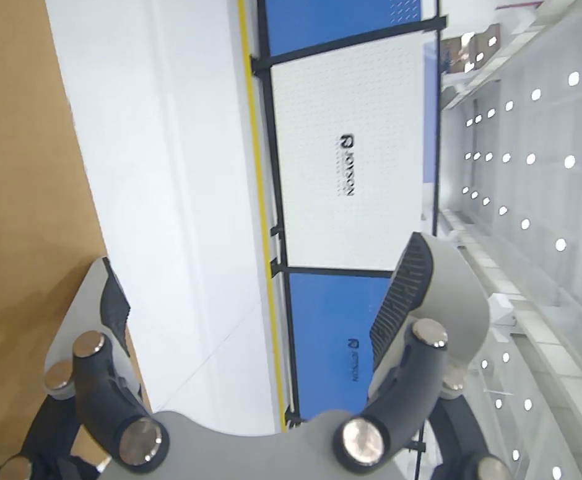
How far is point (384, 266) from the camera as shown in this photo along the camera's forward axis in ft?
6.87

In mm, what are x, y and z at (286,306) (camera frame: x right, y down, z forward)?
(-56, 569, 2444)

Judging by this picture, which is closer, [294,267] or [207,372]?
[207,372]

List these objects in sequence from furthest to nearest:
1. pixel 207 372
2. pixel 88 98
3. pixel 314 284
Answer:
pixel 314 284 > pixel 207 372 > pixel 88 98

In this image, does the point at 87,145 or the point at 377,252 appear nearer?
the point at 87,145

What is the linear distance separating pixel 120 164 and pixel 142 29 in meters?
0.57

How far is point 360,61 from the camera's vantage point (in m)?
1.80

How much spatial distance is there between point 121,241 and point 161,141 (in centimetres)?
45.5

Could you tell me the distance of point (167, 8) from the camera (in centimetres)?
117.7

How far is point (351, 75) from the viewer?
1842 millimetres

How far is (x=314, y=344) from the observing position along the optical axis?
95.52 inches

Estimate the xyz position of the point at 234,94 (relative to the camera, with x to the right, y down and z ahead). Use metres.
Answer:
(-0.352, -0.868, 1.745)

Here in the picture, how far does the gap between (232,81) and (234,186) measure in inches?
25.07

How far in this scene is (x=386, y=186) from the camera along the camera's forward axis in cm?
196.2

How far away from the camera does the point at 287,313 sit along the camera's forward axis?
8.042ft

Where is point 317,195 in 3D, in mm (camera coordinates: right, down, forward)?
(171, -286, 2128)

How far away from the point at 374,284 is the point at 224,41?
1.83 meters

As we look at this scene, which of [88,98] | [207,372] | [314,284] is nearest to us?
[88,98]

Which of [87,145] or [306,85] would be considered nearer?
[87,145]

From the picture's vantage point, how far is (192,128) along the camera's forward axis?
138.9 cm

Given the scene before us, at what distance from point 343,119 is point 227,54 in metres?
0.82

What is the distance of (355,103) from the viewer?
188.4 cm

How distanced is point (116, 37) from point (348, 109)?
1375 millimetres
